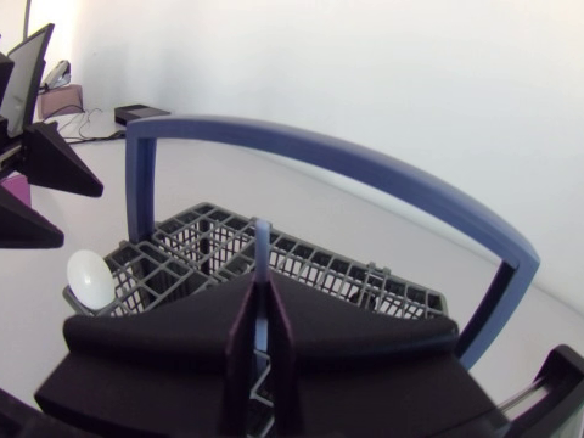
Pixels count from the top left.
- What's the straight distance from the spot at pixel (497, 226) over to the spot at pixel (105, 16) (cm)? Format: JSON
- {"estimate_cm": 181.1}
- Camera-to-spot at pixel (281, 93) range (cm)? Format: JSON
- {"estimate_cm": 62.3}
- Please tell me the depth of the spot at pixel (497, 226) as seen from the camera. Answer in cm. Format: JSON
- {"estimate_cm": 8.3}
- How far into the scene is the spot at pixel (492, 307), counting from the camera (cm)? Format: JSON
- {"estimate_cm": 9.4}
- Which would the camera see as farther away: the spot at pixel (105, 16) or the spot at pixel (179, 211)? Format: JSON
- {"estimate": "spot at pixel (105, 16)"}
- Between the spot at pixel (404, 304) and the spot at pixel (364, 257), how much farther out is the latter (cm)? Format: JSON
- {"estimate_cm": 24.2}
